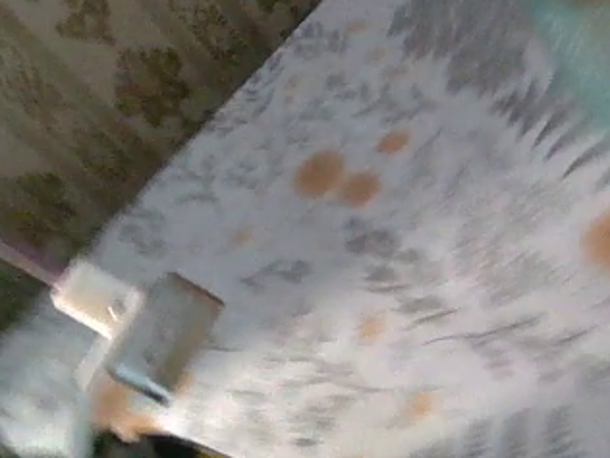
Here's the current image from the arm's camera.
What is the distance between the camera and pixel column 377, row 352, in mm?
Roughly 398 mm.
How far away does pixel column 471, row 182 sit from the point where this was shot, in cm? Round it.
It's roughly 43 cm from the lens.
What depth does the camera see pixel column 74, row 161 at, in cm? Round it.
Roughly 65 cm from the viewpoint.
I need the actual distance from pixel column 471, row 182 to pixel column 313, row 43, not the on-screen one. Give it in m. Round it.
Roughly 0.23 m in a straight line.
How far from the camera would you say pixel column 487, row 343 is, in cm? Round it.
Close to 37 cm.
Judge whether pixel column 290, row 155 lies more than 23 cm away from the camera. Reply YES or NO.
YES
